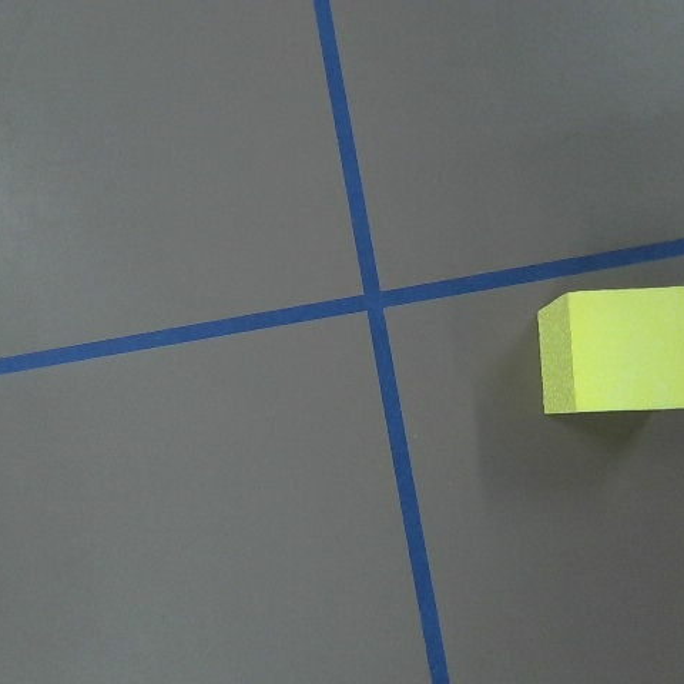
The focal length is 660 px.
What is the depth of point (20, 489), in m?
0.408
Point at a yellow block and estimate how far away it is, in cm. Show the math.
Location: (619, 349)
Edges: (618, 289), (623, 410)
Size in the image = sqrt((623 - 618)^2 + (410 - 289)^2) = 121 px
Physical size: about 6.0 cm
Distance = focal length * physical size / size in the image = 660 * 6.0 / 121 = 32.7 cm
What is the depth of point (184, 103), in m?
0.422
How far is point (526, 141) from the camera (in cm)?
40.2
